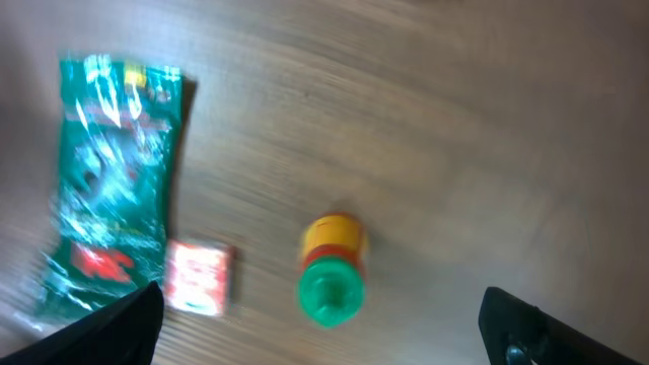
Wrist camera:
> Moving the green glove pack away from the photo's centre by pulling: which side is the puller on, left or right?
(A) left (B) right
(A) left
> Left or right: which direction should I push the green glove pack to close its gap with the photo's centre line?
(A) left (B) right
(B) right
